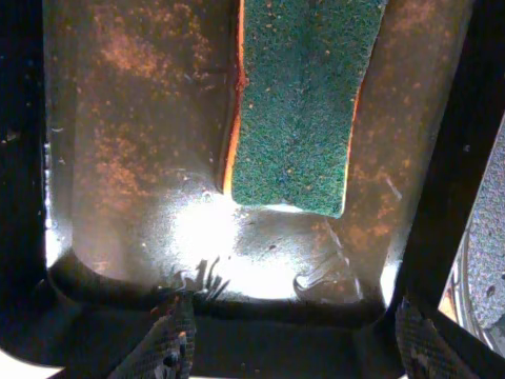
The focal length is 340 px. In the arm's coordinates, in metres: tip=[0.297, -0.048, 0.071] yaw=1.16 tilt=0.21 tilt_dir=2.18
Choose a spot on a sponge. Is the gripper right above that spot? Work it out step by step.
Sponge: at (306, 38)
Going straight down, the gripper lands at: (277, 216)
Error right in the picture ≈ 0.008 m
Error up in the picture ≈ 0.078 m
Picture right, in the arm's axes = (cos(yaw), sin(yaw)) = (cos(1.16), sin(1.16)) = (0.399, 0.917)
Picture up, in the arm's axes = (-sin(yaw), cos(yaw)) = (-0.917, 0.399)
Move = error right * picture right + error up * picture up = 0.008 * (0.399, 0.917) + 0.078 * (-0.917, 0.399) = (-0.068, 0.038) m
Target = tip + move = (0.297, -0.048) + (-0.068, 0.038) = (0.229, -0.010) m
Length of the move = sqrt((-0.068)^2 + 0.038^2) = 0.078 m
Lined up (within 0.02 m)? 0.078 >= 0.02, so no
